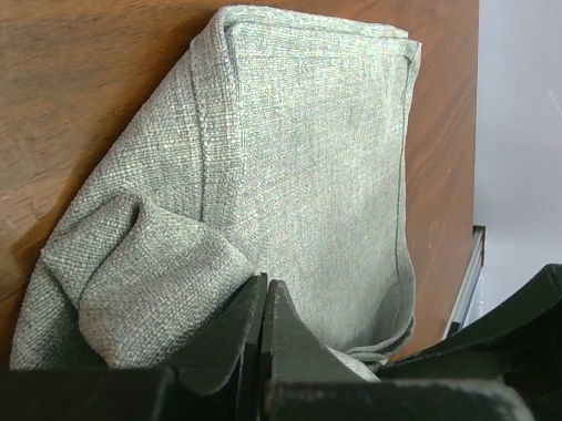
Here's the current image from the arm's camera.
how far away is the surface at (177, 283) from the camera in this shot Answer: 11cm or so.
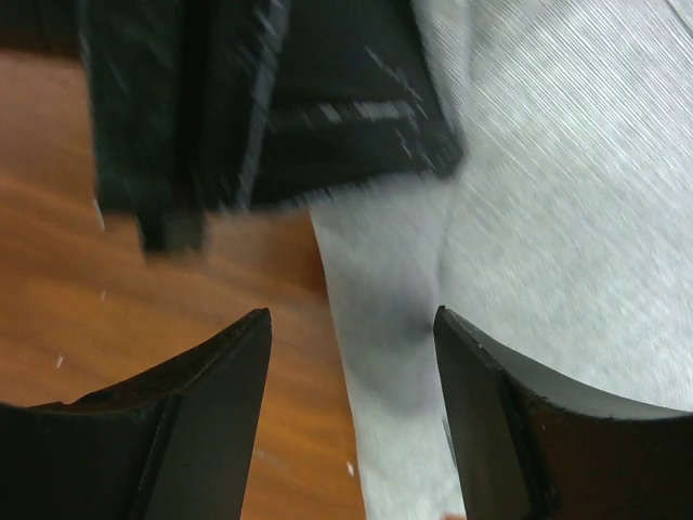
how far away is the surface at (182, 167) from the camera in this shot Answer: 7cm or so.
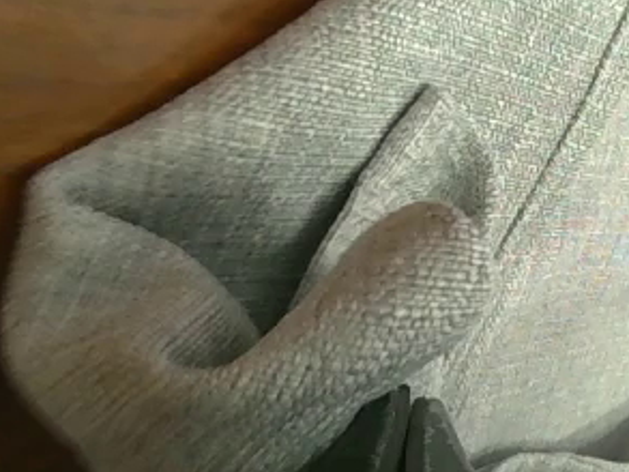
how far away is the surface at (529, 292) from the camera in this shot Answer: 19cm or so.
